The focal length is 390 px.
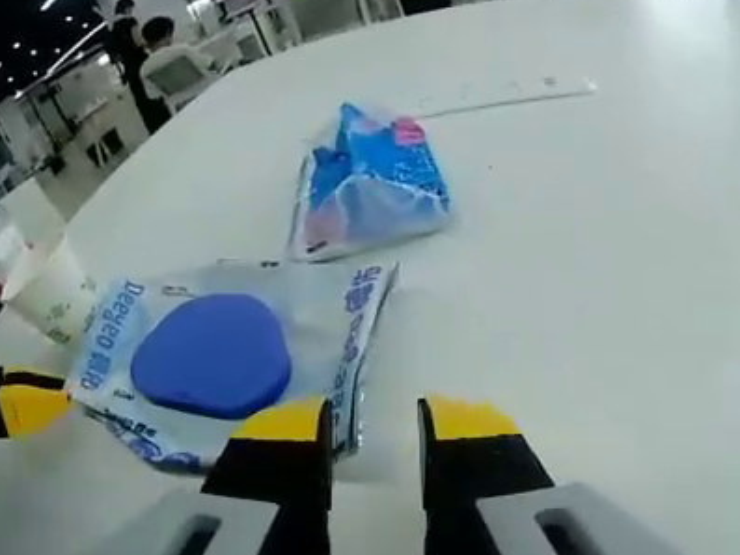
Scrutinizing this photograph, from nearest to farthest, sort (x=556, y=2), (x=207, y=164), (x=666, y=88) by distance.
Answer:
(x=666, y=88) < (x=207, y=164) < (x=556, y=2)

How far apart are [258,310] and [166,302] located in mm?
83

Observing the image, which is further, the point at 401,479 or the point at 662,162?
the point at 662,162

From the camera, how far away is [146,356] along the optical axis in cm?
21.0

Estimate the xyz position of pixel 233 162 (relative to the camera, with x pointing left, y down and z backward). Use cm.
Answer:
(15.3, -12.6, -40.9)

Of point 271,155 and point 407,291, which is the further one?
point 271,155

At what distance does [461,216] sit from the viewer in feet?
0.763

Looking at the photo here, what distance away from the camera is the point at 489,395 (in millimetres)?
152

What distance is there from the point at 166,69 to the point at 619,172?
2716 mm

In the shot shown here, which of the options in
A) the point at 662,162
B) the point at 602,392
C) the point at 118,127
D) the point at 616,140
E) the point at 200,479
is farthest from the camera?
the point at 118,127

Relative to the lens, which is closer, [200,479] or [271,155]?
[200,479]

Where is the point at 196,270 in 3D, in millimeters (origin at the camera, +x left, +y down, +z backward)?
(117, -2, -249)

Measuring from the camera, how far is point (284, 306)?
0.678 feet

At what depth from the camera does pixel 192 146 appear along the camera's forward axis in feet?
1.699

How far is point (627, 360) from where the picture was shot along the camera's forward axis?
0.137m

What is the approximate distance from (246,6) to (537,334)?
376.7 centimetres

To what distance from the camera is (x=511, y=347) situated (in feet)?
0.537

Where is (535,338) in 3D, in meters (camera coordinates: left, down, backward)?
(-0.073, 0.028, -0.162)

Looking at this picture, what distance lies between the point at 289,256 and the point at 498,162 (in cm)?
15.7

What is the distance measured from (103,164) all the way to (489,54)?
502.8cm

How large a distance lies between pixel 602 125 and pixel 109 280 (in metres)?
0.455

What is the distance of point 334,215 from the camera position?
8.72 inches

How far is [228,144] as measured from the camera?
46.5 centimetres
